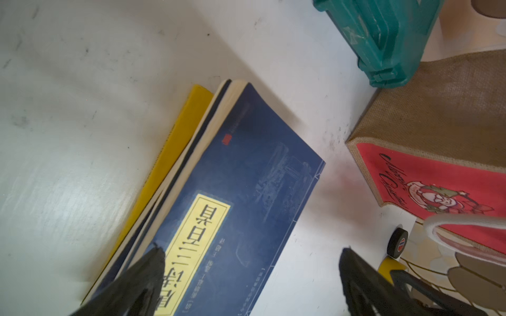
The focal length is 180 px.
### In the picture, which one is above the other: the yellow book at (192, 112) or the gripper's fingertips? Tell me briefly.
The yellow book at (192, 112) appears above the gripper's fingertips in the picture.

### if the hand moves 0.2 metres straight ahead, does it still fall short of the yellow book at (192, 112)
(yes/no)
no

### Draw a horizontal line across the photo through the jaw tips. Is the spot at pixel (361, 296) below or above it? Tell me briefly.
The spot at pixel (361, 296) appears below the jaw tips in the photo.

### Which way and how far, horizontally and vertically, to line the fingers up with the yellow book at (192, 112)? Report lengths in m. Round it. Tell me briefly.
Roughly 0.05 metres to the left and 0.05 metres up.

